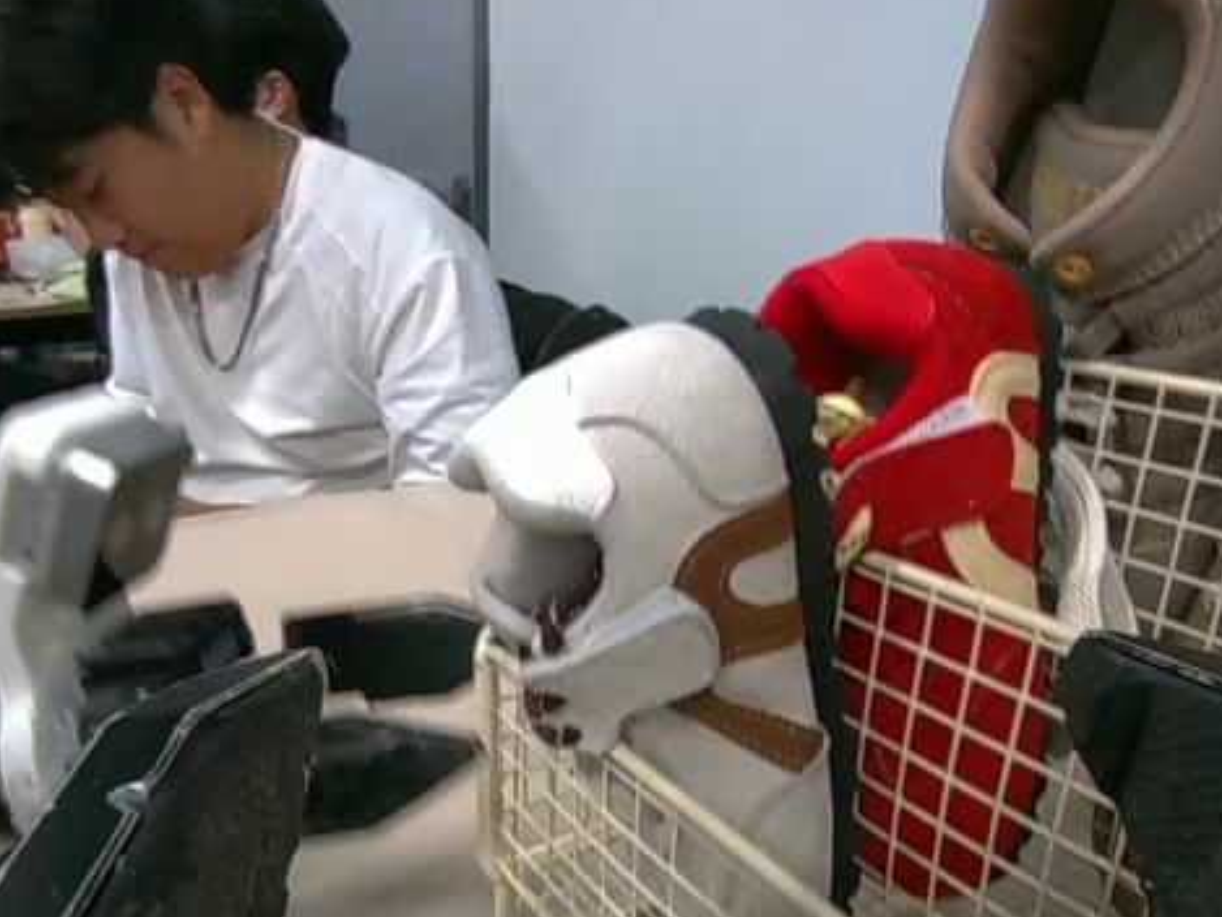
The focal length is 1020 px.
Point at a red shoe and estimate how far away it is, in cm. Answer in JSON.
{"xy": [923, 326], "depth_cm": 22.3}
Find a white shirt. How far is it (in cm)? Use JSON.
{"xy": [381, 352], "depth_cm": 90.4}
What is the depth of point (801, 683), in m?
0.222
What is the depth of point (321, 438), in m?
0.952
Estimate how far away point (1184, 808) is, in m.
0.083
